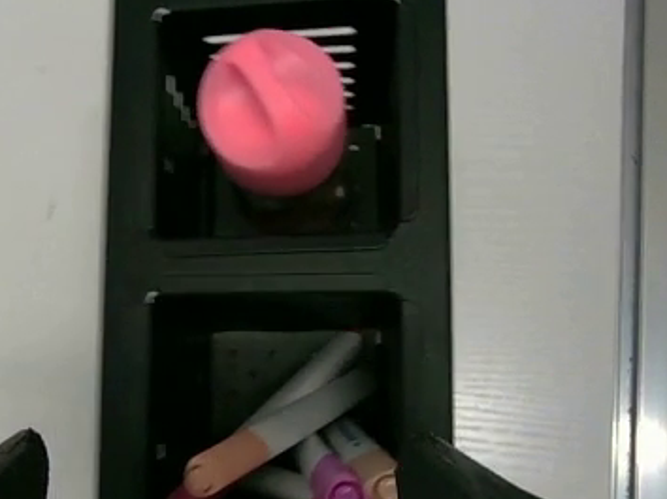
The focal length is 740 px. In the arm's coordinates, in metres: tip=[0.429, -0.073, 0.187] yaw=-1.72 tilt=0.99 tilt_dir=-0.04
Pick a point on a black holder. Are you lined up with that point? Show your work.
Black holder: pixel (228, 285)
Spot straight below the gripper: (266, 443)
Offset right in the picture: about -0.009 m
Offset up in the picture: about 0.048 m
Picture right, in the arm's axes = (cos(yaw), sin(yaw)) = (cos(-1.72), sin(-1.72)) = (-0.149, -0.989)
Picture up, in the arm's axes = (-sin(yaw), cos(yaw)) = (0.989, -0.149)
Move = offset right * picture right + offset up * picture up = -0.009 * (-0.149, -0.989) + 0.048 * (0.989, -0.149) = (0.049, 0.002) m
Goal = tip + move = (0.429, -0.073) + (0.049, 0.002) = (0.478, -0.071) m
Distance to move = sqrt(0.049^2 + 0.002^2) = 0.049 m
Lined up (within 0.02 m)? 0.049 >= 0.02, so no
